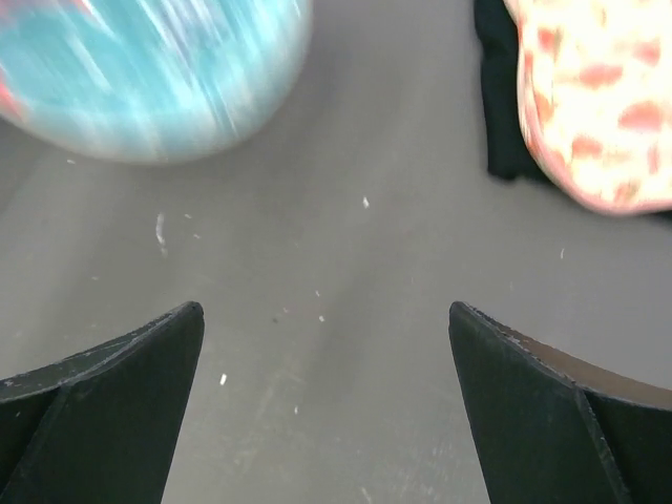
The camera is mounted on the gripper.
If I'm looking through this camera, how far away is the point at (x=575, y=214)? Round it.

It's 35 cm away.

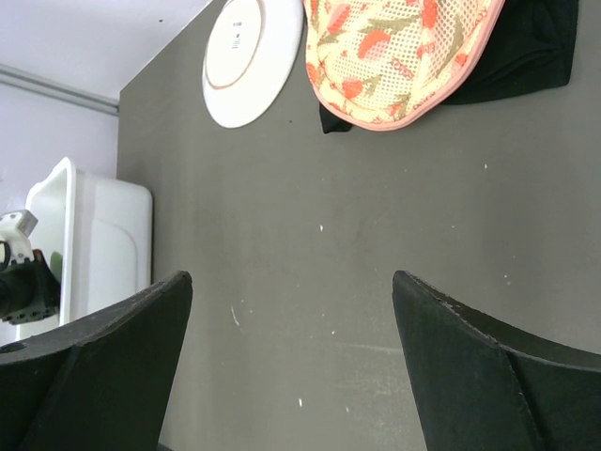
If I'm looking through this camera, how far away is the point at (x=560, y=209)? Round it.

It's 25 cm away.

